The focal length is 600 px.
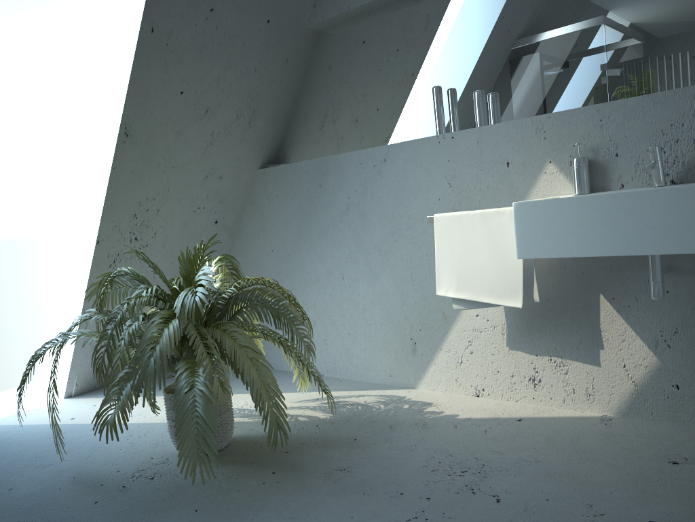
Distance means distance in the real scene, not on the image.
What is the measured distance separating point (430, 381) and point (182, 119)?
5.87ft

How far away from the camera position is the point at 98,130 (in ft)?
9.51

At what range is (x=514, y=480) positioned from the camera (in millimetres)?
1958

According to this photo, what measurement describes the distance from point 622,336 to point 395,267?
110 centimetres

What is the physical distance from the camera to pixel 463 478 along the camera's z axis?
201 cm

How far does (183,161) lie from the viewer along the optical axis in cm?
315

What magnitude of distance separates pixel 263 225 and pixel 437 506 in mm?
2162

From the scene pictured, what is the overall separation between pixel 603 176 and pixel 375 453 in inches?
54.1

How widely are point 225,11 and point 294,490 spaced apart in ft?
6.94

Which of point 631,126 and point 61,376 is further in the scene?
point 61,376

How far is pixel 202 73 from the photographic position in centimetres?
292

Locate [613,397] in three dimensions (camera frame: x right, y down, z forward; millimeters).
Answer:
(1063, 546, 2401)

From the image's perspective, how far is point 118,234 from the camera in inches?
124

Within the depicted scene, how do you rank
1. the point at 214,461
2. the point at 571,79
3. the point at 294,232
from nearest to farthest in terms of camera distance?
1. the point at 214,461
2. the point at 571,79
3. the point at 294,232

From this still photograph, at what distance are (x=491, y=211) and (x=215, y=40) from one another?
5.03 feet

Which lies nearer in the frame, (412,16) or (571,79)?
(571,79)

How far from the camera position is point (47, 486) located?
232cm

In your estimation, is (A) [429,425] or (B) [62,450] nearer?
(A) [429,425]

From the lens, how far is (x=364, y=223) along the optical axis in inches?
122

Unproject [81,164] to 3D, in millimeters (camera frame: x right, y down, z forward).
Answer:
(-1349, -487, 3055)

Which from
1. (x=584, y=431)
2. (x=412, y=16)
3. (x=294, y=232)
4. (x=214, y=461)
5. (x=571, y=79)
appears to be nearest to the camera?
(x=214, y=461)

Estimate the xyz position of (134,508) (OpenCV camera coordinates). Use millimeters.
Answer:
(-730, 846, 2058)

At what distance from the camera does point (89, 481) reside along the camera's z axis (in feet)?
7.65
